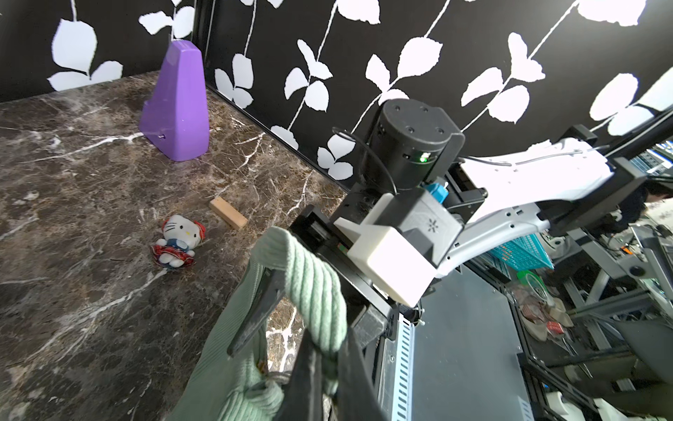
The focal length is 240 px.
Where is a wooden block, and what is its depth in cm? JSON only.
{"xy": [221, 206], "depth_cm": 46.5}
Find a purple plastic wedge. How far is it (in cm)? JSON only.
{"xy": [174, 119], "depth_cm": 43.5}
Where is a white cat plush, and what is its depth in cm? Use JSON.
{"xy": [174, 247], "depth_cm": 35.9}
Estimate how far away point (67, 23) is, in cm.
42.0
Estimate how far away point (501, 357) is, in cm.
64.2
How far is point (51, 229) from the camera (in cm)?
32.7
